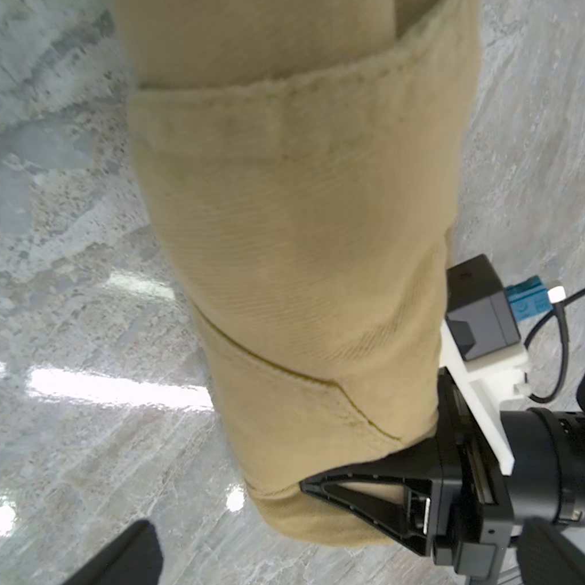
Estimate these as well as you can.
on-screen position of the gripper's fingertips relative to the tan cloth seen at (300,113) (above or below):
below
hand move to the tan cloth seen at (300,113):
0 inches to the left, 3 inches up and 0 inches forward
